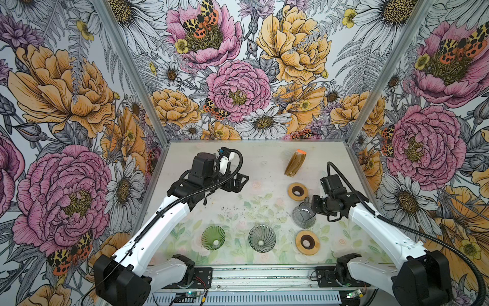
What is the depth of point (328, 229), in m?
0.874
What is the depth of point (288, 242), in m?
0.848
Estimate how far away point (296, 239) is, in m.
0.832
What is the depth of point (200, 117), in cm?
115.5
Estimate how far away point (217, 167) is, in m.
0.708
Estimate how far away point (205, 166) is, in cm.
56.9
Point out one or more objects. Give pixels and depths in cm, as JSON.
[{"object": "brown coffee filter stack", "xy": [295, 161], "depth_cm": 104.7}, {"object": "grey glass dripper", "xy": [262, 238], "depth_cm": 83.0}, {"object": "green glass dripper", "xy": [213, 238], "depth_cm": 83.0}]
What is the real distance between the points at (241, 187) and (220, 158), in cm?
12.7
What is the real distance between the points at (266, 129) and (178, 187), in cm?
80.2
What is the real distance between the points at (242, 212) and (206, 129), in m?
0.582
